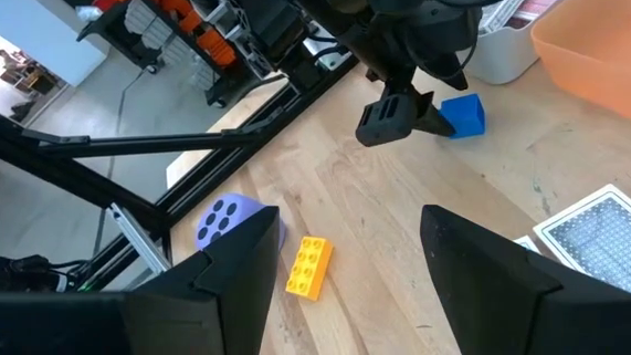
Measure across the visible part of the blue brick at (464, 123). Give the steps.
Actual size ≈ 4.3 cm
Opposite edges: (459, 98), (468, 137)
Apparent size = √((468 − 459)² + (137 − 98)²) = 40 px
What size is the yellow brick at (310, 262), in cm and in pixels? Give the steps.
Actual size ≈ 6.3 cm
Opposite edges: (301, 295), (318, 238)
Apparent size = √((318 − 301)² + (295 − 238)²) = 59 px
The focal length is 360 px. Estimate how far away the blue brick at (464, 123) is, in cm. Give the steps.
Distance from the camera = focal length × actual size ÷ apparent size = 360 × 4.3 ÷ 40 = 38.7 cm
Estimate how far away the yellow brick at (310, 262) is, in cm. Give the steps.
Distance from the camera = focal length × actual size ÷ apparent size = 360 × 6.3 ÷ 59 = 38.4 cm
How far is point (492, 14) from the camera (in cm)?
42.9
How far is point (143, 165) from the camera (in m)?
2.854
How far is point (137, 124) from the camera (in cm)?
344.6
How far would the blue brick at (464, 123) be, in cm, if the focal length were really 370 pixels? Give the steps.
Distance from the camera = focal length × actual size ÷ apparent size = 370 × 4.3 ÷ 40 = 39.8 cm
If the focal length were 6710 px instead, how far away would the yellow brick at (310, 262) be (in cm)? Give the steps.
Distance from the camera = focal length × actual size ÷ apparent size = 6710 × 6.3 ÷ 59 = 716.5 cm
